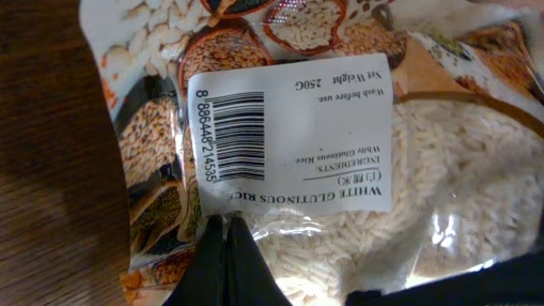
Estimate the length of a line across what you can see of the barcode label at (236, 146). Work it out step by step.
Real size ≈ 2.0 cm
Opposite edges: (235, 95), (238, 178)
Apparent size = sqrt((238 - 235)^2 + (178 - 95)^2) = 83 px
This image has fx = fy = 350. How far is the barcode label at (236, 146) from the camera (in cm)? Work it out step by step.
Distance = focal length * real size / apparent size = 350 * 2.0 / 83 = 8.4 cm
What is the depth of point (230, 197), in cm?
8.5
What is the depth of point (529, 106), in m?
0.10
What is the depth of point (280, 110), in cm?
8.1
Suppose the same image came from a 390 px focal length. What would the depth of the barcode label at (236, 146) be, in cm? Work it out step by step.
Distance = focal length * real size / apparent size = 390 * 2.0 / 83 = 9.4 cm
